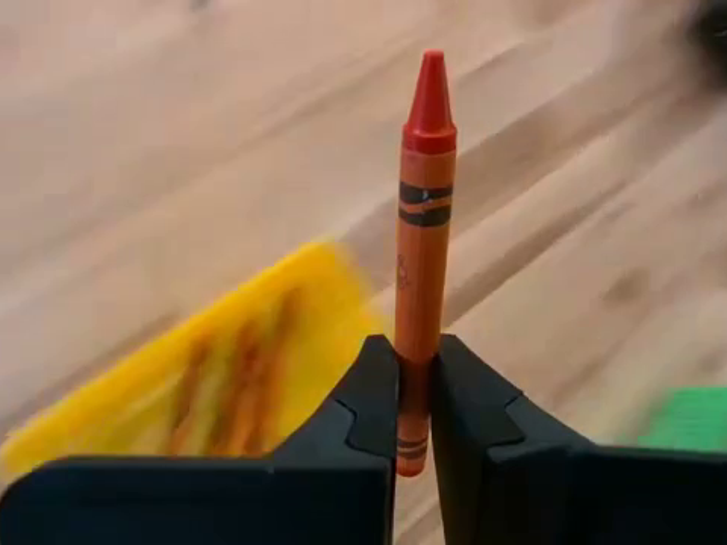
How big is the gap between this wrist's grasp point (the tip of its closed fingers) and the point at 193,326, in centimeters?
17.4

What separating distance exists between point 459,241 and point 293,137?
0.12 metres

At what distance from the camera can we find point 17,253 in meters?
0.23

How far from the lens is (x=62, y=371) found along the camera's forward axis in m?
0.23

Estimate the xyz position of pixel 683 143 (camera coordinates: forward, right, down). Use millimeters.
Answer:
(403, 265, -107)

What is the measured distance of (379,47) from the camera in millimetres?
300

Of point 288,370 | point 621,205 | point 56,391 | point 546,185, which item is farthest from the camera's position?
point 621,205

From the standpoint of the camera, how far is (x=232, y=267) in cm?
26.4

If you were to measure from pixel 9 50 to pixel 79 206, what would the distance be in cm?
7.7

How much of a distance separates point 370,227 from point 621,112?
23.3 centimetres

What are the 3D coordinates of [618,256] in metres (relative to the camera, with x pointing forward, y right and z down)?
(0.372, 0.194, -0.012)

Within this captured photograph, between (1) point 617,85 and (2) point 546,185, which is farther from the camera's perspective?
(1) point 617,85

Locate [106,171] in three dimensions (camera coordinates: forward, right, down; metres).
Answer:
(0.242, -0.127, -0.050)

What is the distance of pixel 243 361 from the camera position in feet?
0.86

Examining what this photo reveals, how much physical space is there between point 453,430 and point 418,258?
2.8cm

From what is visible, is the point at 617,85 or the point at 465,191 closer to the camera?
the point at 465,191

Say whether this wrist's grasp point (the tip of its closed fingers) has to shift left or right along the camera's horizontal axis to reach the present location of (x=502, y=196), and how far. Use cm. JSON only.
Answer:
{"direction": "right", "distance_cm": 8.4}

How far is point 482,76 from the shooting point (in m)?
0.33

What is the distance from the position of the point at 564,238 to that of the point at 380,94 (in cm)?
16.7

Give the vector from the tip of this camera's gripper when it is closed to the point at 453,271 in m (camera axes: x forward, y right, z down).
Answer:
(0.207, 0.048, -0.020)

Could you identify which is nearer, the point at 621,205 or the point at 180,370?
the point at 180,370

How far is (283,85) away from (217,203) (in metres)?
0.08

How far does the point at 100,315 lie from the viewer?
23.9 centimetres

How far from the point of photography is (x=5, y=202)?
0.739 ft

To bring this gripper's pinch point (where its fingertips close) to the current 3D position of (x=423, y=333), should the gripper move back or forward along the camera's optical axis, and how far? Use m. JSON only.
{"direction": "back", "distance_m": 0.020}

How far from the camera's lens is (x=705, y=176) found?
0.41m

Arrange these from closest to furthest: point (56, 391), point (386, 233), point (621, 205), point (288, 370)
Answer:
point (56, 391), point (288, 370), point (386, 233), point (621, 205)
